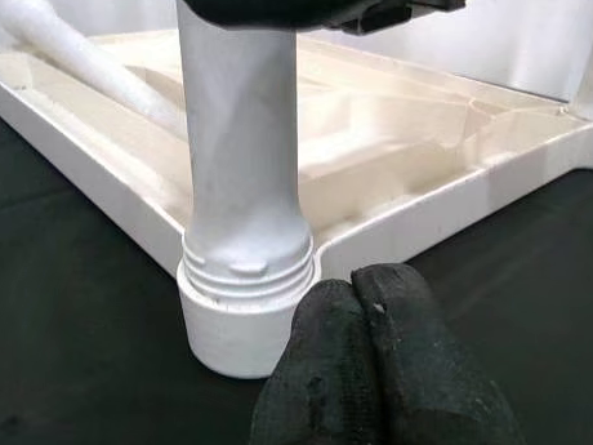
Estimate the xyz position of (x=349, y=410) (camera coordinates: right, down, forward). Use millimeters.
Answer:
(6, 23, 62)

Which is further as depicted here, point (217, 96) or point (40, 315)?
point (40, 315)

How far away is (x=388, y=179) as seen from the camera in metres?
0.31

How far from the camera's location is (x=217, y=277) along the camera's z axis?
184mm

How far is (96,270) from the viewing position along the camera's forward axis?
0.27 metres

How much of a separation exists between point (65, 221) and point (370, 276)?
0.873ft

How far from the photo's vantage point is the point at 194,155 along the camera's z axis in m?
0.18

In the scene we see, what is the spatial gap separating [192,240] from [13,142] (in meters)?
0.29

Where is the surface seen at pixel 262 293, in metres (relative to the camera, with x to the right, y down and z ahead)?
(-0.012, 0.025, 0.185)

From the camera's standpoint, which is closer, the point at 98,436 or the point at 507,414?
the point at 507,414

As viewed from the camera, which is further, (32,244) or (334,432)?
(32,244)

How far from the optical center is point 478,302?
0.798ft

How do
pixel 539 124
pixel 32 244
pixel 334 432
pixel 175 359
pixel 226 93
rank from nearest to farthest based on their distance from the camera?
1. pixel 334 432
2. pixel 226 93
3. pixel 175 359
4. pixel 32 244
5. pixel 539 124

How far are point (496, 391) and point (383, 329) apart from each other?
1.7 cm

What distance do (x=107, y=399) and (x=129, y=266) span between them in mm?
83

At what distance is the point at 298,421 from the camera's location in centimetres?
6.2

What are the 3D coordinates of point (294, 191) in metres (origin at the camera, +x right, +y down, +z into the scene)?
(0.000, -0.011, 0.188)

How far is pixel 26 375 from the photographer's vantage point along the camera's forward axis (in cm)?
20.8

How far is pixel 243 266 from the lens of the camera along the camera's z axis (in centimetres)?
18.2

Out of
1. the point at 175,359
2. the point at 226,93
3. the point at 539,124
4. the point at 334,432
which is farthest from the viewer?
the point at 539,124

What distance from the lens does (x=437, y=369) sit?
64 mm

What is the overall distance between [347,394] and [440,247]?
23.0 centimetres

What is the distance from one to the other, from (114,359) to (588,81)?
0.37 meters
